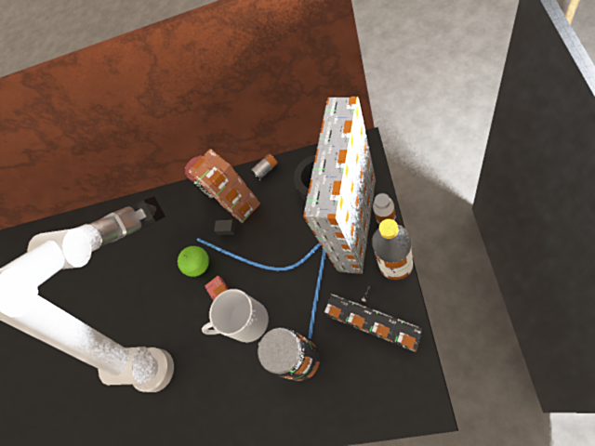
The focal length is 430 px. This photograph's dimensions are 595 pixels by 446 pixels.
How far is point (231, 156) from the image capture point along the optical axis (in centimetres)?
159.7

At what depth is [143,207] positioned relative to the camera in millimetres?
914

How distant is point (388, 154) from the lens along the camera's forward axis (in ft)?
5.779

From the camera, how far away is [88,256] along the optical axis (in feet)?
2.583

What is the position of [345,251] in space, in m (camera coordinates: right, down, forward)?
(0.088, 0.052, 0.784)

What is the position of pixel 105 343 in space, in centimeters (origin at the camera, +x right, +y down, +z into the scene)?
(-34.5, 21.6, 76.5)

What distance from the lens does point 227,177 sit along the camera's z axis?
0.897m

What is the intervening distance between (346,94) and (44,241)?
97.8 cm

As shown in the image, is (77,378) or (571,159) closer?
(571,159)

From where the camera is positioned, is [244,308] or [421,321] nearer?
[421,321]

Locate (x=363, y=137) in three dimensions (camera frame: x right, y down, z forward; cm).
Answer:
(12.6, -16.3, 80.7)

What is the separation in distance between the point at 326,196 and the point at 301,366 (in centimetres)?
31.0

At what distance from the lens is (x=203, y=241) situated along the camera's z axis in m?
1.039

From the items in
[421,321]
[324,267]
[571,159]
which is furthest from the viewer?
[324,267]

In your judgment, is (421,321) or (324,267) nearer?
(421,321)

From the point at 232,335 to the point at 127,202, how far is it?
54.3 cm

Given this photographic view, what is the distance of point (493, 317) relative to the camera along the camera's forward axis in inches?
55.66

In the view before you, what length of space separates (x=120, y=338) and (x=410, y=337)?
66.3cm

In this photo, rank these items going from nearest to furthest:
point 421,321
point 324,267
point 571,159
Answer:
1. point 571,159
2. point 421,321
3. point 324,267

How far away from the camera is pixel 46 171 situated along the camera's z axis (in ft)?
5.034

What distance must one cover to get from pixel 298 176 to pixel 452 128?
1.007 metres

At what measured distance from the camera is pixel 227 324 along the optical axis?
92.3 centimetres

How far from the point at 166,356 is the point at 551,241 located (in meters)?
0.856
